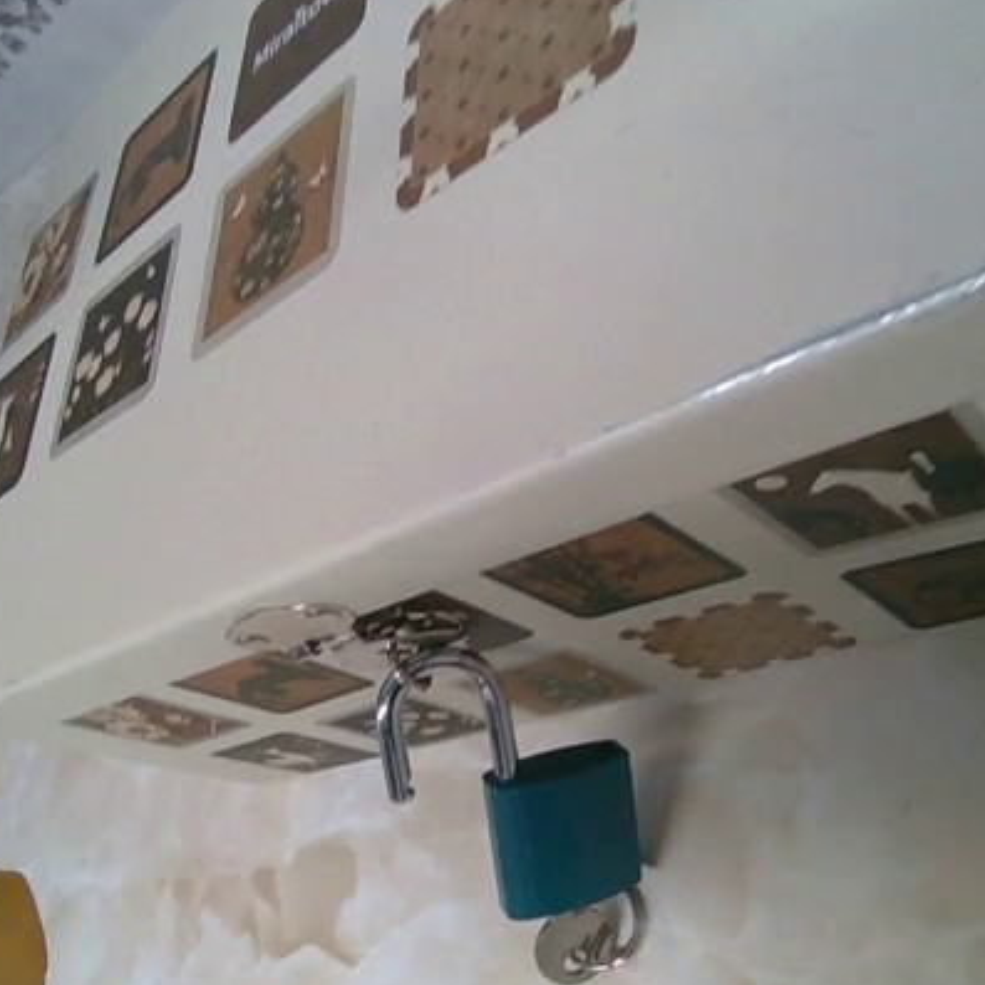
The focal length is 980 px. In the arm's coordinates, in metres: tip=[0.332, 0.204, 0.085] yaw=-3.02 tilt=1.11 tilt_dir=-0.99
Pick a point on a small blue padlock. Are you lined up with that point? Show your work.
Small blue padlock: pixel (559, 807)
Spot straight below the gripper: (858, 964)
Error right in the picture ≈ -0.034 m
Error up in the picture ≈ 0.024 m
Picture right, in the arm's axes = (cos(yaw), sin(yaw)) = (cos(-3.02), sin(-3.02)) = (-0.993, -0.121)
Picture up, in the arm's axes = (-sin(yaw), cos(yaw)) = (0.121, -0.993)
Move = error right × picture right + error up × picture up = -0.034 × (-0.993, -0.121) + 0.024 × (0.121, -0.993) = (0.037, -0.020) m
New position = tip + move = (0.332, 0.204) + (0.037, -0.020) = (0.369, 0.184) m
Distance to move = √(0.037² + (-0.020)²) = 0.042 m
Lined up (within 0.02 m)? 0.042 ≥ 0.02, so no
